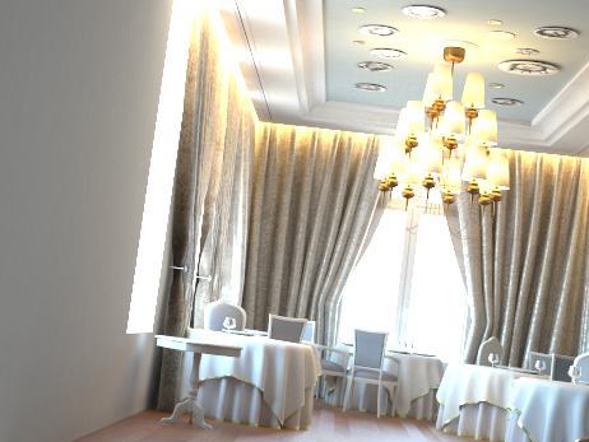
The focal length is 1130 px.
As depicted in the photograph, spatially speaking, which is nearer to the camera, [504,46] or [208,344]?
[208,344]

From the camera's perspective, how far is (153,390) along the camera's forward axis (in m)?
11.6

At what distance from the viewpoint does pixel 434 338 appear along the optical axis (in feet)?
79.1

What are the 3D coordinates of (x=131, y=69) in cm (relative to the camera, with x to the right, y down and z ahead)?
(-123, -115, 850)

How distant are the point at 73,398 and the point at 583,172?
1135 centimetres

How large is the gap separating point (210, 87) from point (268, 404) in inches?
133

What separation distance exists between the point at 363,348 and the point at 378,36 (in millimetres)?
4416

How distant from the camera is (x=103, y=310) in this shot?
8593 mm

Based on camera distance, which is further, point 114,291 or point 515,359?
point 515,359

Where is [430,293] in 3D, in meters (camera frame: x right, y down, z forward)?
(2.80, 1.50, 24.20)

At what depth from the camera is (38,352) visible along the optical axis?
6.80 meters

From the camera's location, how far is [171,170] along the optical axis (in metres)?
11.2

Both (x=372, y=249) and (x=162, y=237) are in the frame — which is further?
(x=372, y=249)

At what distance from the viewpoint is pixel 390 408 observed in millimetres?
15700

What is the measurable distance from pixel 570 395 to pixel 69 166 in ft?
19.2

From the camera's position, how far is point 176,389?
37.3ft

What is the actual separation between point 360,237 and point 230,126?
3.98 m

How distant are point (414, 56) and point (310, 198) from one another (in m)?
4.55

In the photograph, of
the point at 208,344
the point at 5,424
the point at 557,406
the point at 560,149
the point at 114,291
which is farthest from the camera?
the point at 560,149

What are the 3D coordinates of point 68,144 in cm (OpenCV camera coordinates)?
(-139, -47, 686)

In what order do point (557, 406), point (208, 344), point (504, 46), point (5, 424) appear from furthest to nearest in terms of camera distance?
1. point (504, 46)
2. point (557, 406)
3. point (208, 344)
4. point (5, 424)

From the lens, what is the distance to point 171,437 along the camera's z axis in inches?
362

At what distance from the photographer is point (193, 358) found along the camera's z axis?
1145 centimetres
